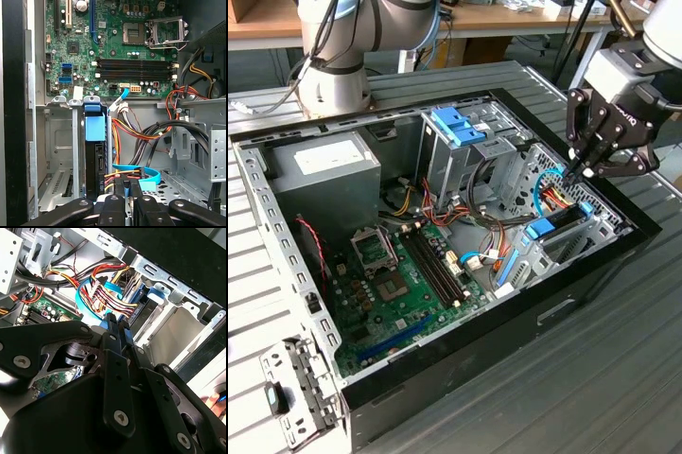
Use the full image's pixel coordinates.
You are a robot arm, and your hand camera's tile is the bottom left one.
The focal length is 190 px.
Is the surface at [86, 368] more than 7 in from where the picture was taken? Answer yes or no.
no
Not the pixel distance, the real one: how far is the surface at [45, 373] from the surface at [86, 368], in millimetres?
26 mm
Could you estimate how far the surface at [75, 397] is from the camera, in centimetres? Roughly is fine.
7 cm
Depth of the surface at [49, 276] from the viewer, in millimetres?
330 mm
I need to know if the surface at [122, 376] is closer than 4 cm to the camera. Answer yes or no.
no
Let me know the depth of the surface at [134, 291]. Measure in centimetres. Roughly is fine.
20 cm
